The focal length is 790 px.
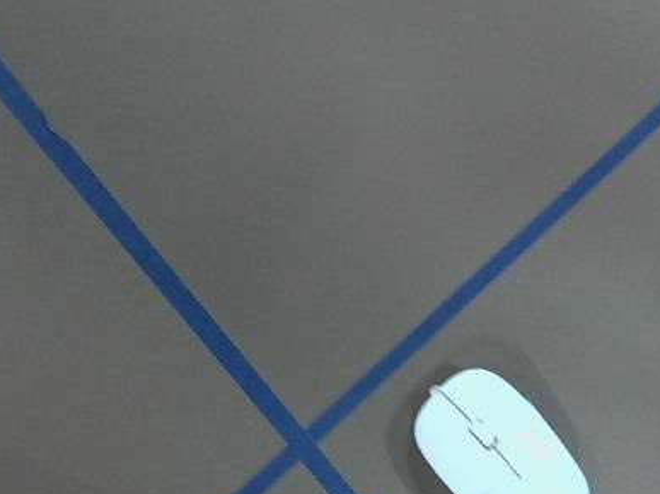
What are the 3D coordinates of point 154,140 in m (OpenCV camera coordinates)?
(-0.073, -0.044, 0.328)

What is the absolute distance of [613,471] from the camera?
447 millimetres

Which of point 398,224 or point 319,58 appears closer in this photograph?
point 319,58

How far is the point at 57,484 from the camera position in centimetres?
32.3

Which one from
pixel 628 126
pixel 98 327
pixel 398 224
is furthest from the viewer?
pixel 628 126

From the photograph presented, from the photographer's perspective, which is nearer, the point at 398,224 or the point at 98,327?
the point at 98,327

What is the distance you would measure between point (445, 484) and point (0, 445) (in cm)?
20.7

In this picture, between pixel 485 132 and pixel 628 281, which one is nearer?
pixel 485 132

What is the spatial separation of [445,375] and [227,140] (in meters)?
0.160

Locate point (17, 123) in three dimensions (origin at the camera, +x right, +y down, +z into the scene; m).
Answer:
(-0.122, -0.049, 0.306)

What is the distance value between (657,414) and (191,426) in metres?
0.270

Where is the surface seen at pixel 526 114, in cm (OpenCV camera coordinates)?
(9.7, -6.6, 40.3)

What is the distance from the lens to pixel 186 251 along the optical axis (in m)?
0.338

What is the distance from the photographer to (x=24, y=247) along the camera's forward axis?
1.018 feet

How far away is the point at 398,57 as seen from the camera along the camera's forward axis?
371 millimetres

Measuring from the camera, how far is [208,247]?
0.342 m

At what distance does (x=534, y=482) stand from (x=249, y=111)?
0.752 ft

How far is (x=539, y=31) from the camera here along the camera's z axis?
40.2 centimetres

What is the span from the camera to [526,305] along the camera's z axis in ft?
1.356

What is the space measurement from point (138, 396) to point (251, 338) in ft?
0.182

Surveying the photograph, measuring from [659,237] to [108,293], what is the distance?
29.8 cm

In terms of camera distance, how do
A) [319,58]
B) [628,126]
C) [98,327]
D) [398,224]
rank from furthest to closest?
[628,126]
[398,224]
[319,58]
[98,327]

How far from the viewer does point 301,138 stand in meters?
0.355
